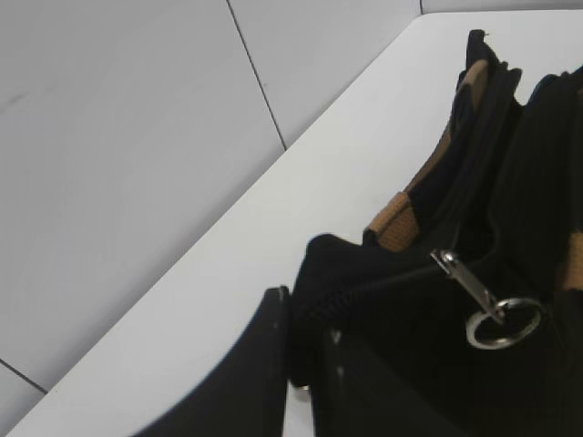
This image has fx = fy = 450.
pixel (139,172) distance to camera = 47.4 cm.
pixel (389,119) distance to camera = 58.2 cm.
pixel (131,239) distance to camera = 48.7 cm.
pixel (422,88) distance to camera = 61.4 cm.
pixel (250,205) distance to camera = 53.3 cm.
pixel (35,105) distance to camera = 38.5 cm.
